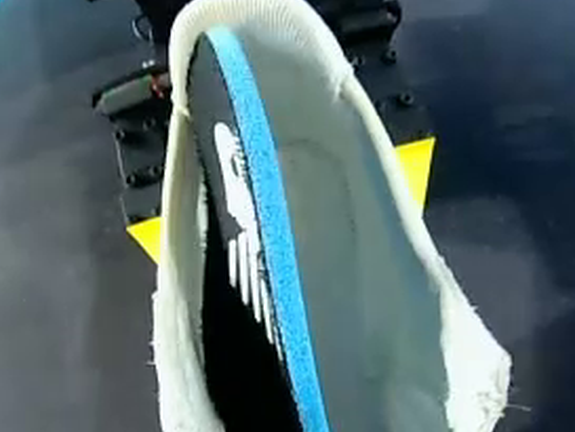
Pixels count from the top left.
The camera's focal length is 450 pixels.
Estimate the true distance between pixel (26, 220) and pixel (565, 203). Roughly is fine.
=> 12 inches
Estimate the true distance between pixel (569, 60) and pixel (346, 104). Roughly is fine.
=> 9 inches
Estimate the true distance between pixel (47, 234) and pixel (533, 112). Roughly is fine.
=> 11 inches
Is pixel (569, 60) further away from the camera than pixel (565, 203)? True or false?
=> true
